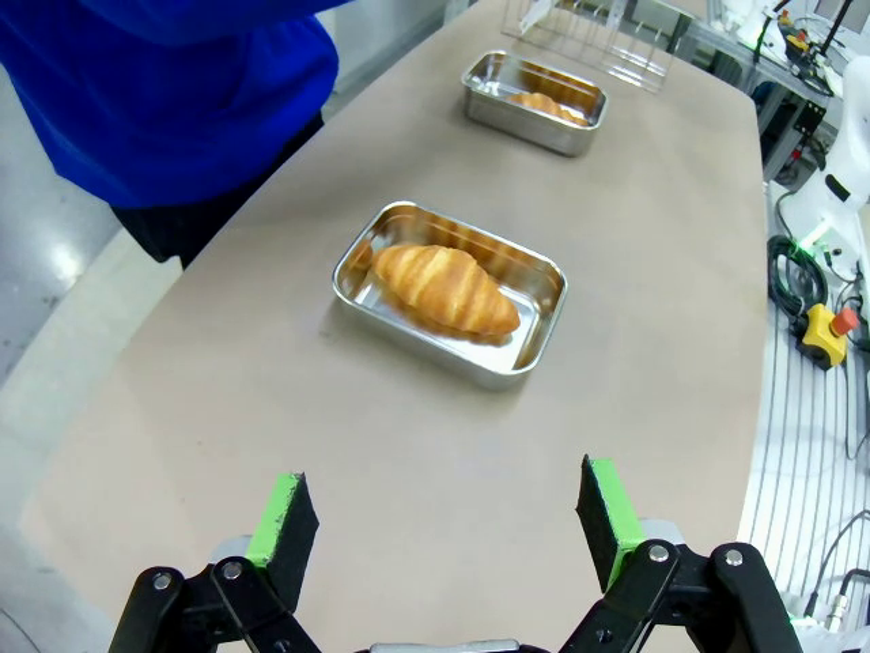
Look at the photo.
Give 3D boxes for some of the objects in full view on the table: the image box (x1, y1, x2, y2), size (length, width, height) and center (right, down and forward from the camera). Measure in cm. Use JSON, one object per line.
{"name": "rectangular metal tray", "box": [333, 201, 567, 389], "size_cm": [19.2, 12.7, 4.9], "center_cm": [1.3, -2.6, 44.0]}

